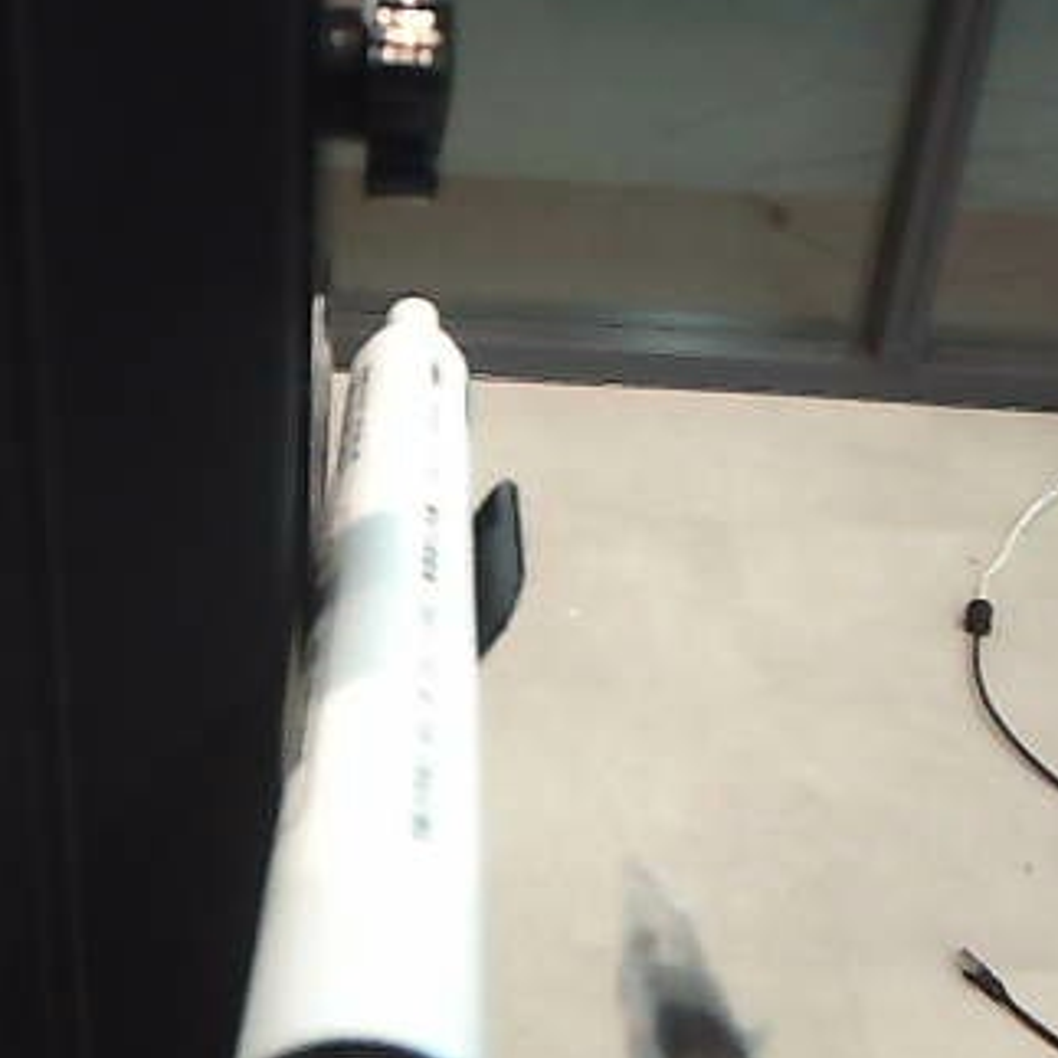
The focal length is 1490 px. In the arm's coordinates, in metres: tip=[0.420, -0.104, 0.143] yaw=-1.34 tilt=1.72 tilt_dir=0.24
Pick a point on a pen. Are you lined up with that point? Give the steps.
Pen: at (378, 748)
Going straight down, the gripper lands at: (292, 964)
Offset right in the image ≈ 0.005 m
Offset up in the image ≈ 0.018 m
Image right, in the arm's axes = (cos(yaw), sin(yaw)) = (cos(-1.34), sin(-1.34)) = (0.229, -0.973)
Image up, in the arm's axes = (-sin(yaw), cos(yaw)) = (0.973, 0.229)
Move = offset right × image right + offset up × image up = 0.005 × (0.229, -0.973) + 0.018 × (0.973, 0.229) = (0.019, -0.001) m
New position = tip + move = (0.420, -0.104) + (0.019, -0.001) = (0.439, -0.105) m
Length of the move = √(0.019² + (-0.001)²) = 0.019 m
Lined up (within 0.02 m)? 0.019 < 0.02, so yes
